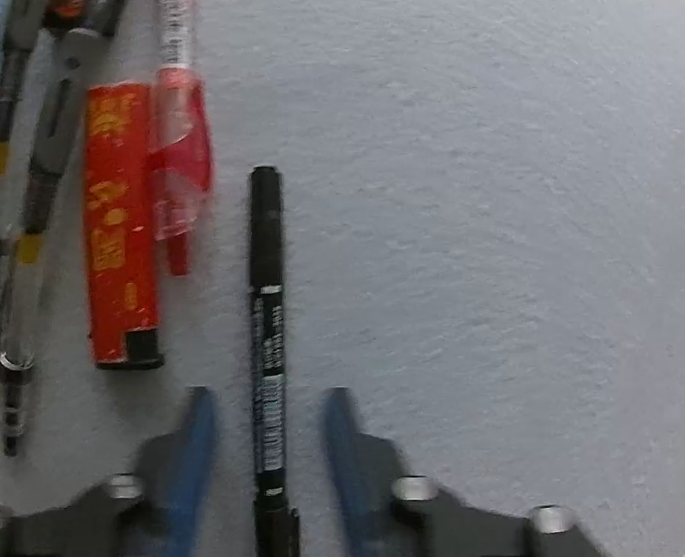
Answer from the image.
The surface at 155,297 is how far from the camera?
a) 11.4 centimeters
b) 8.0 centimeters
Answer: a
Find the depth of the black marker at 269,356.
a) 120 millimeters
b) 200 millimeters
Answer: a
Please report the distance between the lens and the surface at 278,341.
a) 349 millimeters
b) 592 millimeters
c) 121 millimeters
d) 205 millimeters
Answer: c
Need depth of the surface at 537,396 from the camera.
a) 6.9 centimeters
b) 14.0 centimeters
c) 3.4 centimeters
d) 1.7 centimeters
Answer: b
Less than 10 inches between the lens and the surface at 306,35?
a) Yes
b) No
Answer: a
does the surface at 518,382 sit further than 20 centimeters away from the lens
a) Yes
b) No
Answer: b
